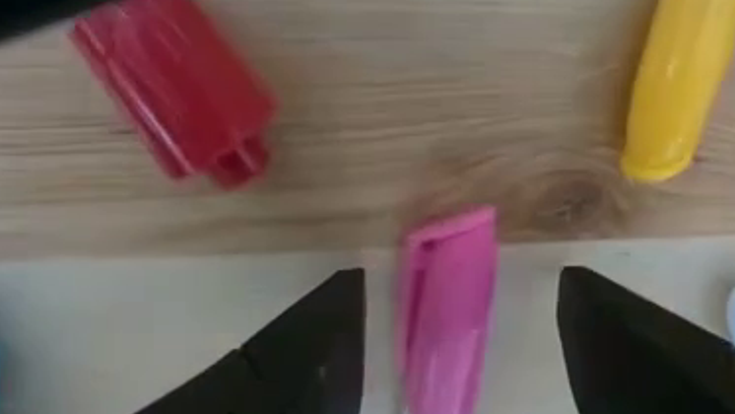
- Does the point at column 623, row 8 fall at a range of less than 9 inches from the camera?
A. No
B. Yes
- B
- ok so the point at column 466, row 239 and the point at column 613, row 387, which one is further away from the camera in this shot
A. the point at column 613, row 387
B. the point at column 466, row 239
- B
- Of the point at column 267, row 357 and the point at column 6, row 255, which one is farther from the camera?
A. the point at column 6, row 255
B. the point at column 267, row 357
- A
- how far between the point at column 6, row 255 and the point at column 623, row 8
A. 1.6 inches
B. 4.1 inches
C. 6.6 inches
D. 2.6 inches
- B
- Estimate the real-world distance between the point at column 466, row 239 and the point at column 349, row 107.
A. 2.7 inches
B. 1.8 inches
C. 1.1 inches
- C
